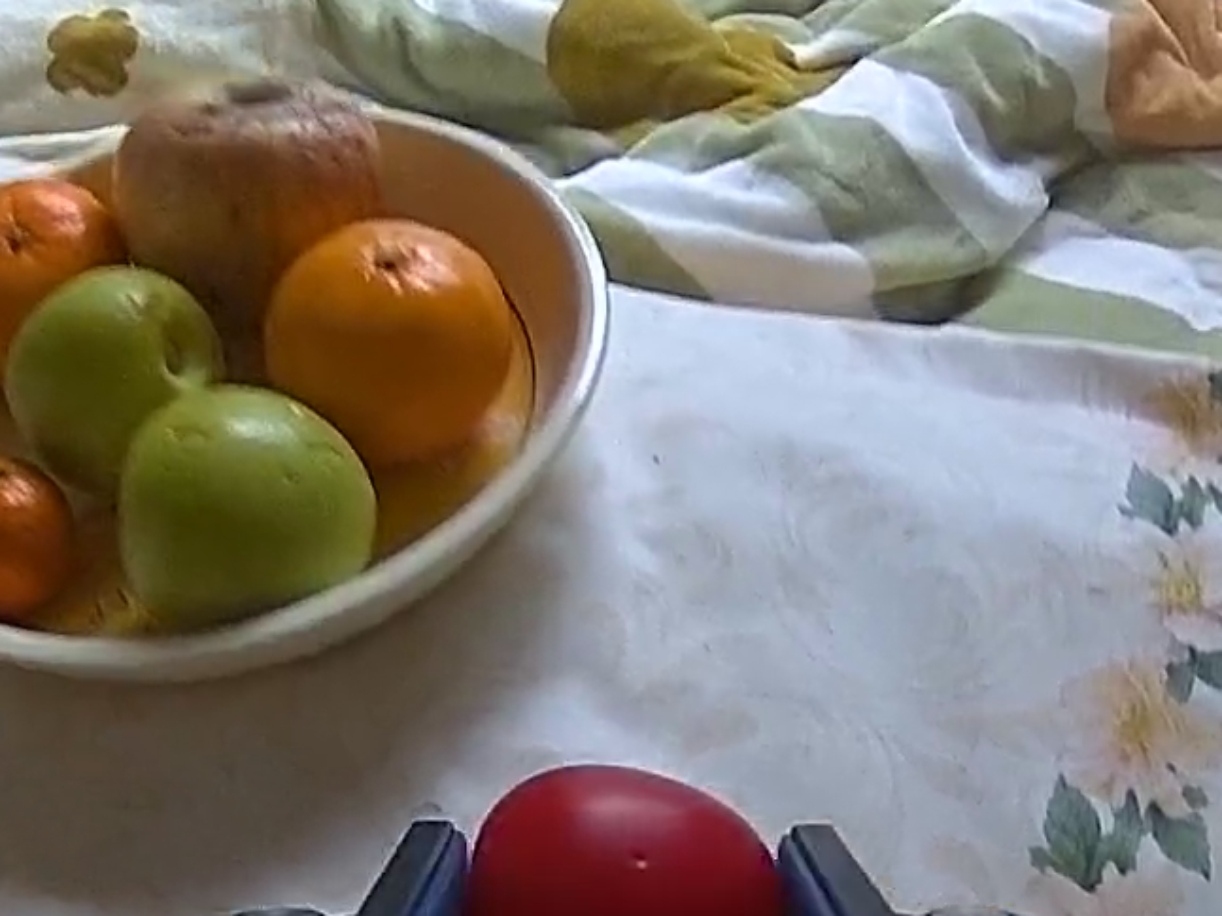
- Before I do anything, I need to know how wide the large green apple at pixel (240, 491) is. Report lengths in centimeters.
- approx. 5.1 centimeters
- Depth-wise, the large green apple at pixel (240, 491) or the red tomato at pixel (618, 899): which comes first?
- the red tomato
